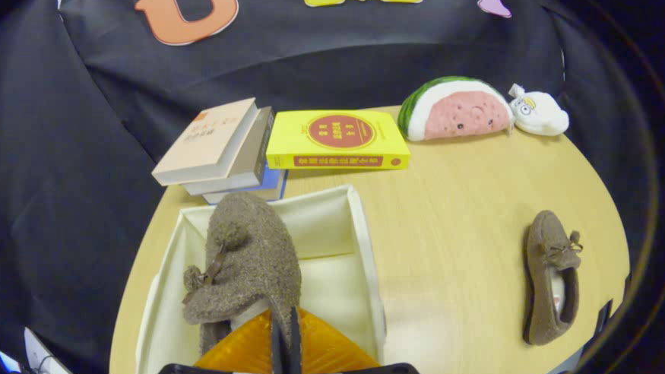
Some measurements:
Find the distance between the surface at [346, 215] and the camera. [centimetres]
23.6 cm
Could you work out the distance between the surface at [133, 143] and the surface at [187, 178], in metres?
0.582 m
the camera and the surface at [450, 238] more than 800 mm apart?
no
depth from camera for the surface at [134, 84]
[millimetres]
572 mm
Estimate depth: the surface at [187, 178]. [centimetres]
39.4 cm
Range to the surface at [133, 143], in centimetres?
68.2 cm
